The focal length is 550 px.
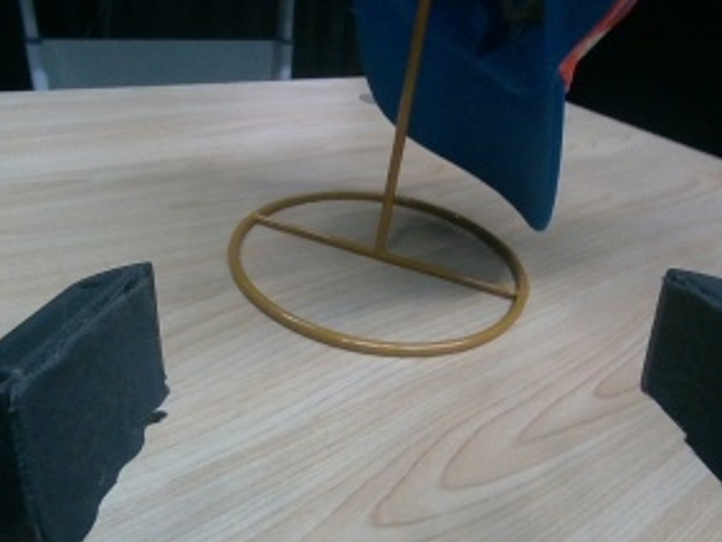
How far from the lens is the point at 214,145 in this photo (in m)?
0.42

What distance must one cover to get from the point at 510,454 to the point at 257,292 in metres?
0.13

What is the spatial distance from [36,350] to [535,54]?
236 millimetres

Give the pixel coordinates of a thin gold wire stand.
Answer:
[381, 274]

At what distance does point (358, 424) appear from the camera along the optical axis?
0.660ft

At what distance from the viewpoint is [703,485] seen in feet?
0.65

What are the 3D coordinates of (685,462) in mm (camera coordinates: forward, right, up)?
(206, 121, -72)

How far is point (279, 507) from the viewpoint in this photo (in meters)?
0.17

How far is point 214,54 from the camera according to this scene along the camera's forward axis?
1766mm

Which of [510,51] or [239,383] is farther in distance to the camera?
[510,51]

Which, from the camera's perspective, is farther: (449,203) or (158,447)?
(449,203)

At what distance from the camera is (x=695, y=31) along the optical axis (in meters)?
1.24

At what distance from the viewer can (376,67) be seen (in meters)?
0.30

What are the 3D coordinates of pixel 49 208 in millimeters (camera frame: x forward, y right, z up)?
(305, -175, 35)

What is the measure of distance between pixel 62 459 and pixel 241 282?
7.77 inches

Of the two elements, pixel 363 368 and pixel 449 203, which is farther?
pixel 449 203

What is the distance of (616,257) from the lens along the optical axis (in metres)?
0.35

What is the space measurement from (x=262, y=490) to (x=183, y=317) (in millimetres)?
95
